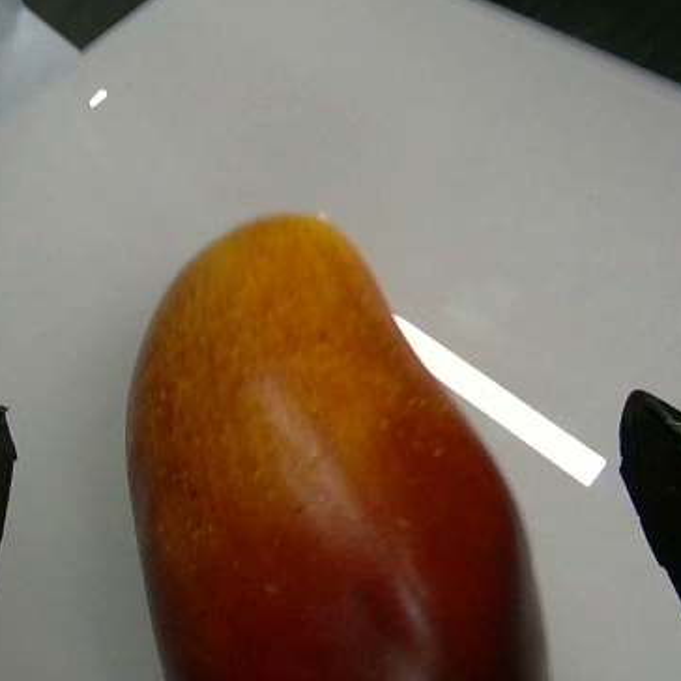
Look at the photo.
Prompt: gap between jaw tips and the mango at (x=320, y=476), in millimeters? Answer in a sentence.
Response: The mango at (x=320, y=476) sits 14mm from the gripper's fingertips.

